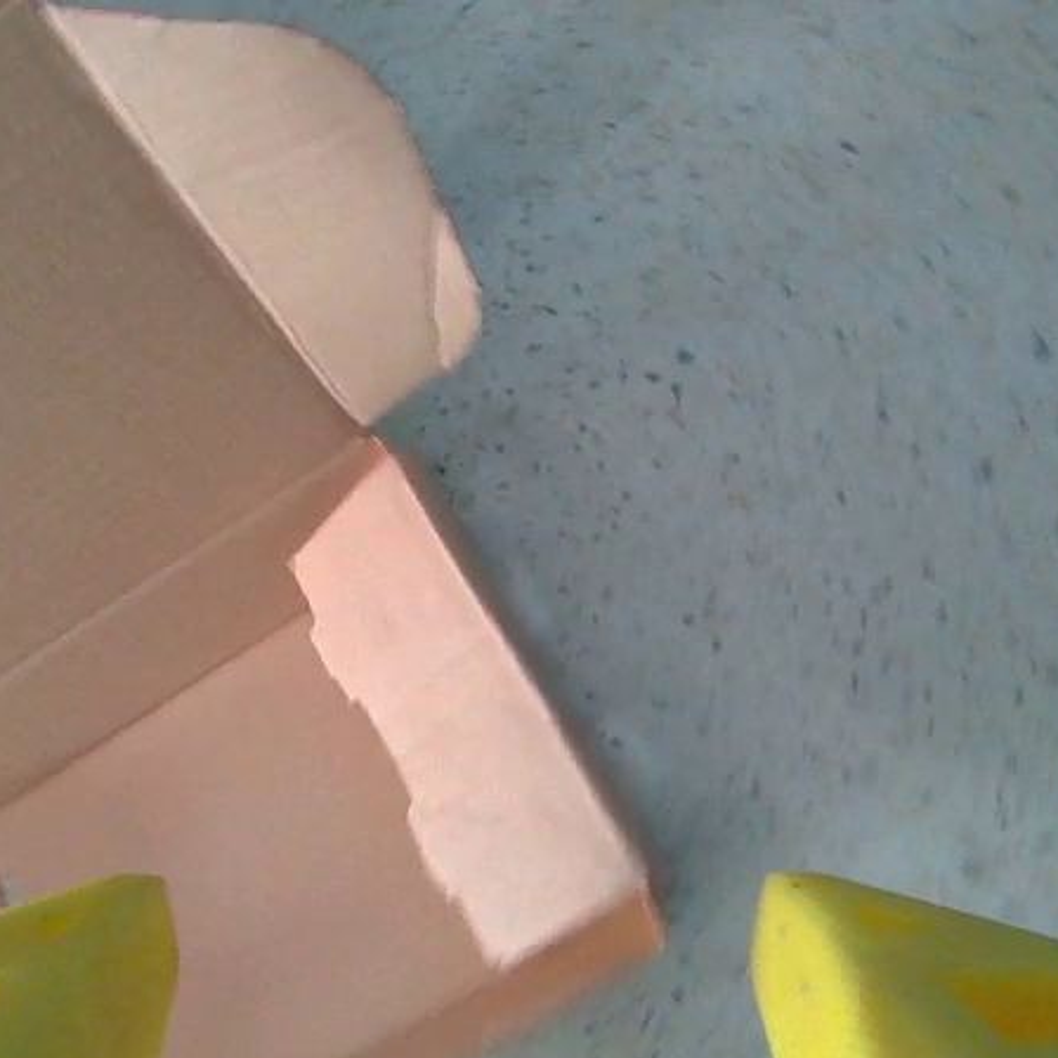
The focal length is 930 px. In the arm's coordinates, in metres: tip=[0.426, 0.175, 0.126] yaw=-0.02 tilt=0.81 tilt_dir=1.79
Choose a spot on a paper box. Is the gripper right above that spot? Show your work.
Paper box: pixel (93, 473)
Spot straight below the gripper: (587, 899)
Error right in the picture: about -0.083 m
Error up in the picture: about 0.078 m
Picture right, in the arm's axes = (cos(yaw), sin(yaw)) = (cos(-0.02), sin(-0.02)) = (1.000, -0.020)
Picture up, in the arm's axes = (-sin(yaw), cos(yaw)) = (0.020, 1.000)
Move = error right * picture right + error up * picture up = -0.083 * (1.000, -0.020) + 0.078 * (0.020, 1.000) = (-0.081, 0.080) m
New position = tip + move = (0.426, 0.175) + (-0.081, 0.080) = (0.345, 0.255) m
Distance to move = sqrt((-0.081)^2 + 0.080^2) = 0.114 m
Lined up (within 0.02 m)? 0.114 >= 0.02, so no
